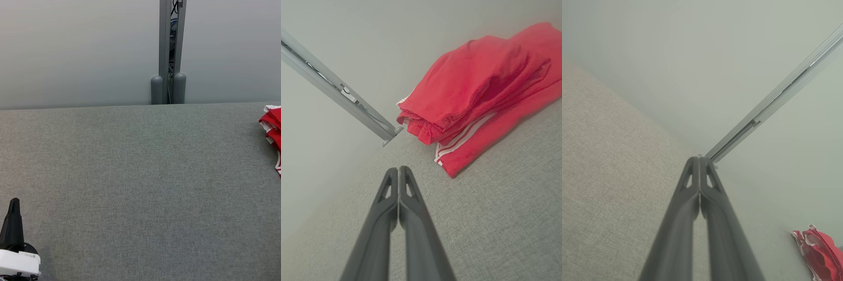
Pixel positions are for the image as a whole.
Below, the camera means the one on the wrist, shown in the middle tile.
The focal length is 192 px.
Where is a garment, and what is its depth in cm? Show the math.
Pixel: (490, 86)
Edge pixels: (418, 138), (561, 32)
Span in the image = √((561 − 418)² + (138 − 32)²) = 178 px
Real span ≈ 22.6 cm
Depth = focal length × real span ÷ span in the image = 192 × 22.6 ÷ 178 = 24.4 cm
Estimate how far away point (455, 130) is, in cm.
24.2
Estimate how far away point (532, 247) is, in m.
0.145
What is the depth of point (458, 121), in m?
0.237
